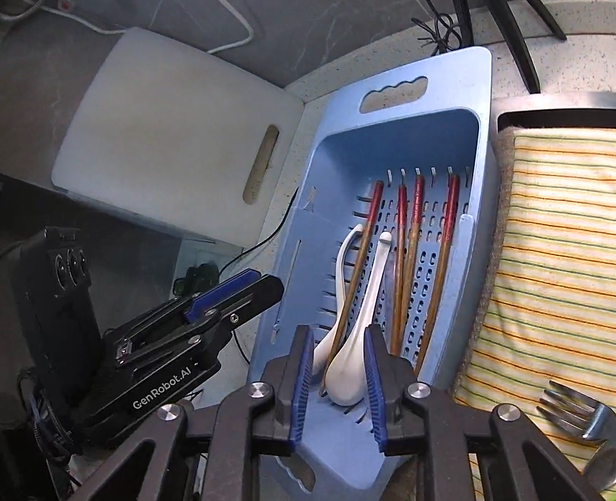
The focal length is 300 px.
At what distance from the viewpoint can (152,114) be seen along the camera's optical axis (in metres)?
0.363

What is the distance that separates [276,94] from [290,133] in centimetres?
7.7

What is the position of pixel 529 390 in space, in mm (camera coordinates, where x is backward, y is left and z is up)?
(-127, -133, -86)

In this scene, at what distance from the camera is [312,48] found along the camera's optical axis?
363mm

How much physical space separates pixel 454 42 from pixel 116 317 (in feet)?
2.644

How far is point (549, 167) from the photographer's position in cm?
14.7

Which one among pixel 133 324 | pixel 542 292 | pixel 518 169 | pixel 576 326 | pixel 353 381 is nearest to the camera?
pixel 576 326

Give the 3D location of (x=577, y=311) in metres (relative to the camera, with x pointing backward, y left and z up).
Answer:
(-0.117, -0.158, -0.036)

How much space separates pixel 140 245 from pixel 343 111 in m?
0.565

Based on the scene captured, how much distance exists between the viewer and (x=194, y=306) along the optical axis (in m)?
0.186

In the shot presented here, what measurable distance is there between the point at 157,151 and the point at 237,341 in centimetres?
31.6

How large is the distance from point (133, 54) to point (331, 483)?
0.574 m

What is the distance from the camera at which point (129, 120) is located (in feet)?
1.134

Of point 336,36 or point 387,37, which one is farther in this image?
point 336,36

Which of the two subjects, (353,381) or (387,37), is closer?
(353,381)

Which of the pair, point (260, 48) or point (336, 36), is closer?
point (336, 36)

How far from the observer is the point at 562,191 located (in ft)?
0.453

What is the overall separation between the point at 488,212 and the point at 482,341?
0.085 meters

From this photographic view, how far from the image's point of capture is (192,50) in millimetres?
372

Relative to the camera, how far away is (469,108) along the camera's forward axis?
15.2 centimetres

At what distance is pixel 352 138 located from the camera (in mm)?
258

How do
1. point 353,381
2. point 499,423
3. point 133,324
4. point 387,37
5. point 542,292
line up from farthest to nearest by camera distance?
point 387,37 > point 353,381 > point 133,324 > point 542,292 > point 499,423

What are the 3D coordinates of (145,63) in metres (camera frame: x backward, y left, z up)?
(-0.339, 0.260, 0.286)
